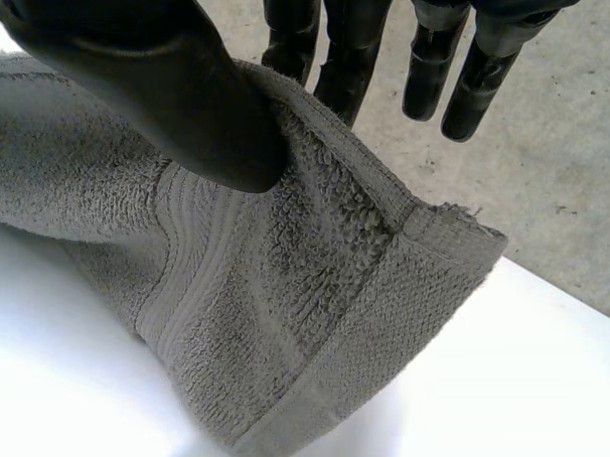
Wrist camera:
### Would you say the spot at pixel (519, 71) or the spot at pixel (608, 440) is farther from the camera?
spot at pixel (519, 71)

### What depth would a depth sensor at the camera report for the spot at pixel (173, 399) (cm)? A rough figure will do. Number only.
23

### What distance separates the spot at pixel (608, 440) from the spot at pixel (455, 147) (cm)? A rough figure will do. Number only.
43

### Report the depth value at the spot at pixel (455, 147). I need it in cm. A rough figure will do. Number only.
64

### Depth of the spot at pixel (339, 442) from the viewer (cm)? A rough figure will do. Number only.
26

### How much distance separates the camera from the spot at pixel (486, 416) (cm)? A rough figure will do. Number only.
33

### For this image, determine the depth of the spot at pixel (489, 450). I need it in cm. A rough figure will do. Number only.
30

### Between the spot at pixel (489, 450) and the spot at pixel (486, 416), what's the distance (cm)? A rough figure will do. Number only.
3

